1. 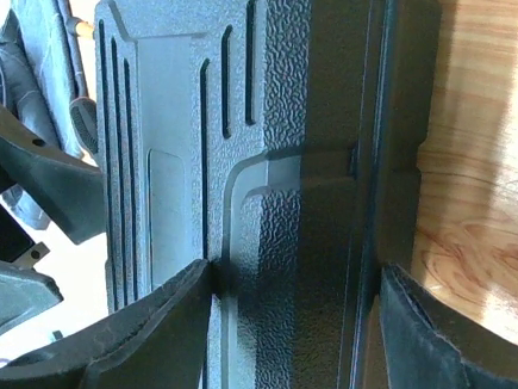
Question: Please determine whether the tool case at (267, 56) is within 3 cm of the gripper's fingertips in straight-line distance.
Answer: No.

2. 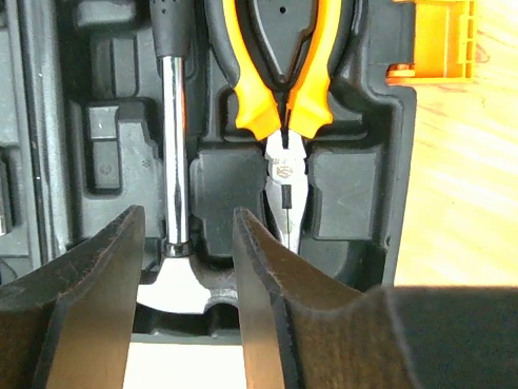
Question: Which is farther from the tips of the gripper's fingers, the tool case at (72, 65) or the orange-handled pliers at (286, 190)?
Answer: tool case

